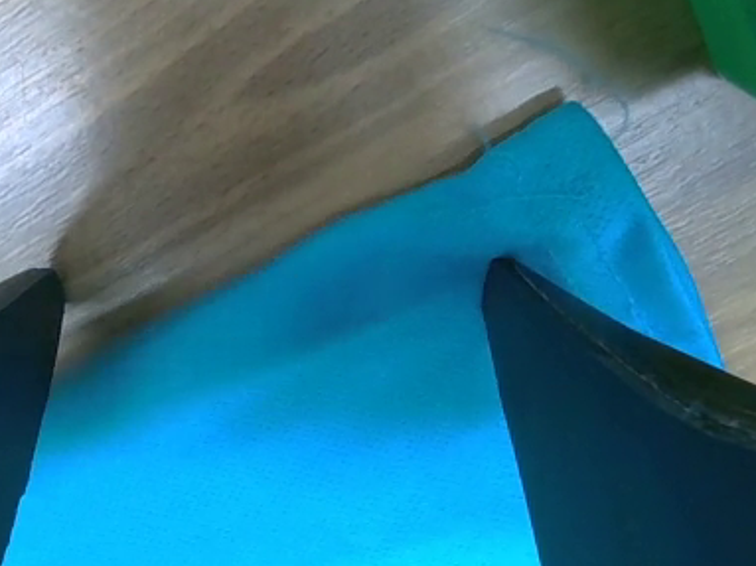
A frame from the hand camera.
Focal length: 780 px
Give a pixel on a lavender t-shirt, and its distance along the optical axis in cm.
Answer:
I can't spot any lavender t-shirt.
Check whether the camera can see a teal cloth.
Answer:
yep
